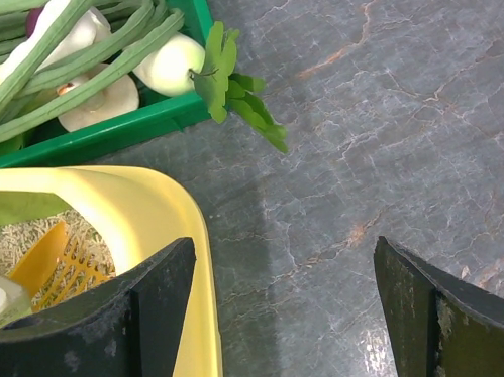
Question: Along the approach axis only, how far from the fingertips to the veggie crate @ (53, 146), in inches?
Answer: 6.7

Question: If the gripper were to line up with the veggie crate @ (53, 146), would it shift left or right?
Answer: left

